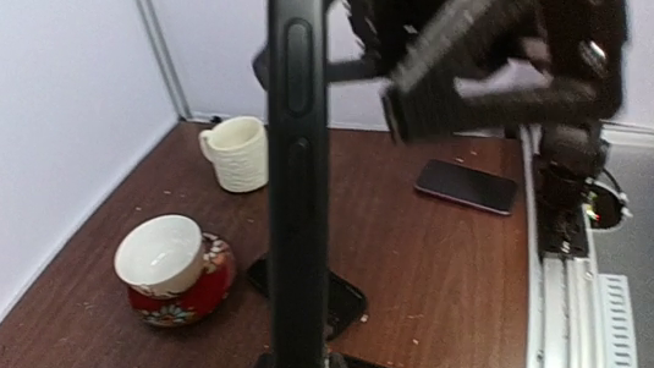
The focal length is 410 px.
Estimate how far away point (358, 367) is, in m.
0.38
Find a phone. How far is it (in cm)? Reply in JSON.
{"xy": [445, 180], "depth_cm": 57.2}
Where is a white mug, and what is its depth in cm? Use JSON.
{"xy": [247, 158], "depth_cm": 61.6}
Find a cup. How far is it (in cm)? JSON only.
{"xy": [159, 259], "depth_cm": 51.8}
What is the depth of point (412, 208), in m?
0.55
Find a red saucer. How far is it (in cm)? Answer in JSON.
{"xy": [181, 311], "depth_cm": 47.4}
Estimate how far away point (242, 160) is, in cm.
61.6
